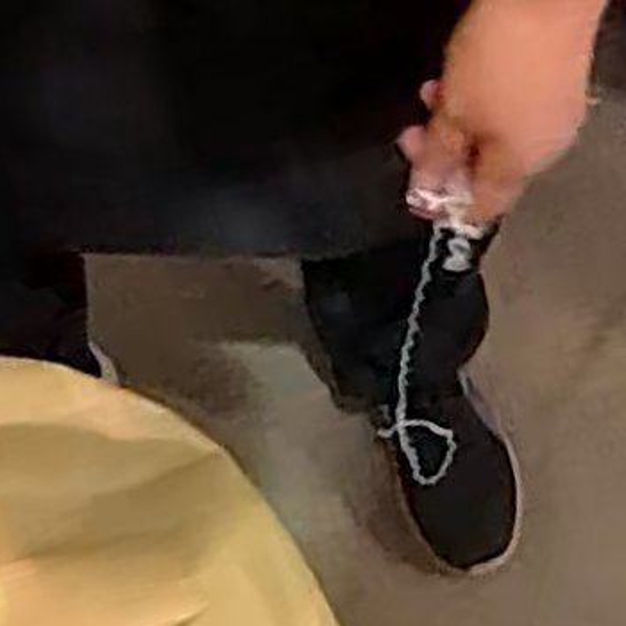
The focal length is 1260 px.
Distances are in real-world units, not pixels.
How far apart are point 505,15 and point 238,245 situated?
0.37m

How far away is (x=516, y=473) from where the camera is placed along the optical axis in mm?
1009

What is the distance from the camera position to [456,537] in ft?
3.26

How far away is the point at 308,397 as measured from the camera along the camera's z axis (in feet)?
3.54

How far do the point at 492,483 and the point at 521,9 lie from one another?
1.891 feet

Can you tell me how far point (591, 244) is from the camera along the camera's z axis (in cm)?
113.1

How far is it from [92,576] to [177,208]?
1.092 ft

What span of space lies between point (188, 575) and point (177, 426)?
0.18 metres

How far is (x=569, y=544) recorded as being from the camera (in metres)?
1.00

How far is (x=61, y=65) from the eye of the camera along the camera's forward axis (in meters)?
0.68

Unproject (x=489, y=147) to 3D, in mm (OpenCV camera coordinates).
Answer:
(74, -69, 528)

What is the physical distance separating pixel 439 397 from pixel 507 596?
16.7 centimetres

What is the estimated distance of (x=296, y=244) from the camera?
83.4 centimetres

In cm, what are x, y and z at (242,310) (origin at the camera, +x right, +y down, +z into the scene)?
(-6.0, -0.2, 109.4)

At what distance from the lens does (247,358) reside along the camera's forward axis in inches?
42.70

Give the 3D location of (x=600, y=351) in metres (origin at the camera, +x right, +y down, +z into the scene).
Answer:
(0.249, 0.033, 1.082)

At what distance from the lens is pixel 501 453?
100.7 centimetres
